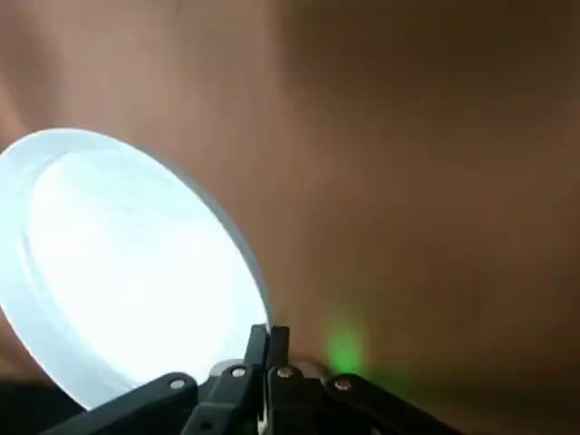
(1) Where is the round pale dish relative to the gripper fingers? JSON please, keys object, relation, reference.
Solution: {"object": "round pale dish", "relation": "next to", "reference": "gripper fingers"}
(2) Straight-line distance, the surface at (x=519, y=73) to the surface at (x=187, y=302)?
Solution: roughly 278 mm
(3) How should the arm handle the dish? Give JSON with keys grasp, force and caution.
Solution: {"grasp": "pinch the rim between the fingertips", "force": "light but firm", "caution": "keep it steady and avoid knocking the rim"}
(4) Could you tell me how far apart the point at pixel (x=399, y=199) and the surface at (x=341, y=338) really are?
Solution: roughly 270 mm
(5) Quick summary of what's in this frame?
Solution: A black gripper is at the rim of a brightly lit, pale round dish, with a blurry brown background and a green glow to the right.
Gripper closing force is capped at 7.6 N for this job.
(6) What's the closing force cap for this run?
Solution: The closing force is capped at 7.6 N.
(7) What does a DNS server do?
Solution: It translates domain names into IP addresses.
